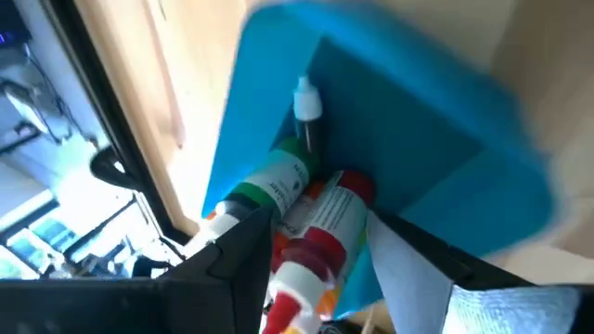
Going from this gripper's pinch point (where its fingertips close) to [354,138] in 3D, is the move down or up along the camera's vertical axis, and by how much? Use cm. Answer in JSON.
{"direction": "up", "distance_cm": 3.9}

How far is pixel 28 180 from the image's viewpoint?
11.567 ft

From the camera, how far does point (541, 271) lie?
184 millimetres

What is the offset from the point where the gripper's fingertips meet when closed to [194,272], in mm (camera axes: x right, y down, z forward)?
(-31, 2, -49)

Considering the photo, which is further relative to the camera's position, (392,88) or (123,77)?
(123,77)

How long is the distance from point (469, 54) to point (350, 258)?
0.12 m

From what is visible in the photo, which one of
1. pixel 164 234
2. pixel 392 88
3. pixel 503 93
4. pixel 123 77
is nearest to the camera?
pixel 503 93

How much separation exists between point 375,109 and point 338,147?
4.0cm

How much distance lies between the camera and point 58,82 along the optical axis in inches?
94.68

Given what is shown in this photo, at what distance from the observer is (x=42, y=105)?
264.6cm

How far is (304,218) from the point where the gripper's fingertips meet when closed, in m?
0.08

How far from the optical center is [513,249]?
184 millimetres

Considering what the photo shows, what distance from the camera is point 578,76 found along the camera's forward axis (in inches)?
4.80

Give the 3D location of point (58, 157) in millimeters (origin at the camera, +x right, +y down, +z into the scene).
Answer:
(-2675, -138, 3310)

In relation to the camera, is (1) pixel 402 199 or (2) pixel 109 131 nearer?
(1) pixel 402 199

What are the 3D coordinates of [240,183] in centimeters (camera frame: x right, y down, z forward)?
(-3.5, 0.8, 18.2)

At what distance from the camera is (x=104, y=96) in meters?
0.31

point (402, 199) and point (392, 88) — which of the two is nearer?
point (392, 88)

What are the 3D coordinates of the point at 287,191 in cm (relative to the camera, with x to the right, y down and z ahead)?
(-0.7, 1.4, 18.6)

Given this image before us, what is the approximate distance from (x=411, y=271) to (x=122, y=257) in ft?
12.55

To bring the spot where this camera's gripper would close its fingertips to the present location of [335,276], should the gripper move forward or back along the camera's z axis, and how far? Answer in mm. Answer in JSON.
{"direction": "forward", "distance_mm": 56}

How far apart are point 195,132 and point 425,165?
0.20 meters

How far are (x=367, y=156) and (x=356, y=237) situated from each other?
0.176ft

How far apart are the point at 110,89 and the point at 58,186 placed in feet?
14.51

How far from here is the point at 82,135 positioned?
109.33 inches

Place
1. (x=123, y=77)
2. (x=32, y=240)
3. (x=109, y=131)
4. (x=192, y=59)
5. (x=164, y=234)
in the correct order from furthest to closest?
(x=32, y=240)
(x=164, y=234)
(x=109, y=131)
(x=123, y=77)
(x=192, y=59)

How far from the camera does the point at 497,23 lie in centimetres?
12.5
